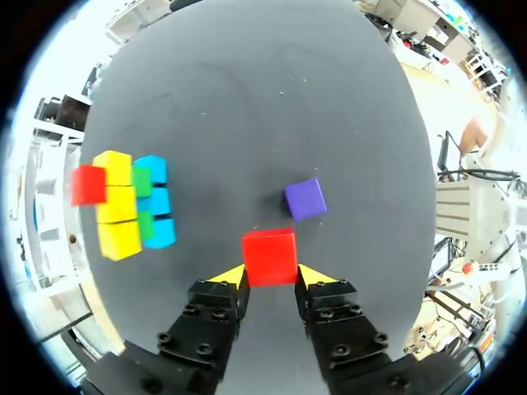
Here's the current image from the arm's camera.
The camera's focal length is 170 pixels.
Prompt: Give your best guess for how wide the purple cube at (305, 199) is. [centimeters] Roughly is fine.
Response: 3 centimeters

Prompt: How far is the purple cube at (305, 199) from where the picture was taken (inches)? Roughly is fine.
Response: 5 inches

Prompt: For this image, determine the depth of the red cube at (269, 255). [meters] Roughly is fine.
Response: 0.09 meters

